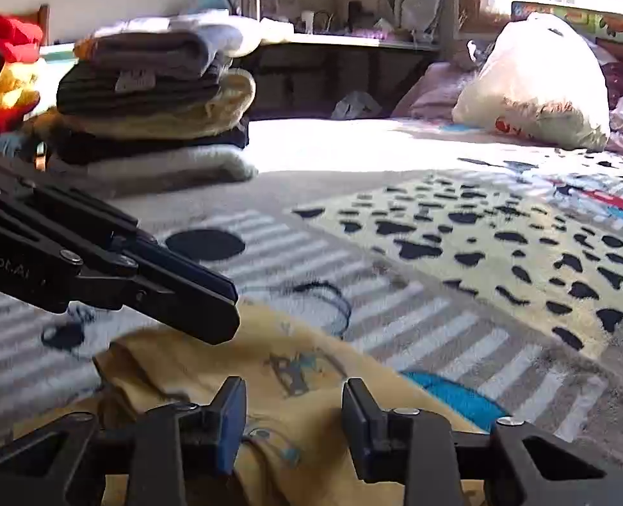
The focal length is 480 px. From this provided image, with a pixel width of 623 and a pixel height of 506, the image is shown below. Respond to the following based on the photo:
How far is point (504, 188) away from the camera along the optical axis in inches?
23.12

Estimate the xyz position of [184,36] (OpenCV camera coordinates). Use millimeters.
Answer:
(-134, -233, 462)

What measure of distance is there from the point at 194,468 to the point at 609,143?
123.9cm

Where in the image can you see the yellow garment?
[294, 364]

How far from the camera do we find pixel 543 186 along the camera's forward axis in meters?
0.62

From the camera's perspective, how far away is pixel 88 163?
0.50 m

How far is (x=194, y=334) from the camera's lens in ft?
0.55

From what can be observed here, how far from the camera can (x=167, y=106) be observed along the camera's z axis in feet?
1.66

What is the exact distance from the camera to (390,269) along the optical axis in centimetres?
34.0

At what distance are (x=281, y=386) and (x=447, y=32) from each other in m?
1.98

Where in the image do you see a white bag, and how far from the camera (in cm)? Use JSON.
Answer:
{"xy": [538, 88], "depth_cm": 98.8}

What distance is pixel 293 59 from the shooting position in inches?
85.03

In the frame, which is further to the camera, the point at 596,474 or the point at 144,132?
the point at 144,132

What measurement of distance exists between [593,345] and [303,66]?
2.19 meters

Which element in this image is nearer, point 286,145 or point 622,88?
point 286,145

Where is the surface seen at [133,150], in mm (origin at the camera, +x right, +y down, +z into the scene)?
(-204, -120, 515)

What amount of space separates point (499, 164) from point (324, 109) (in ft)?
5.49

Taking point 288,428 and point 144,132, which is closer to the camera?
point 288,428

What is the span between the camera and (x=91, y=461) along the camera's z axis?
0.243 ft
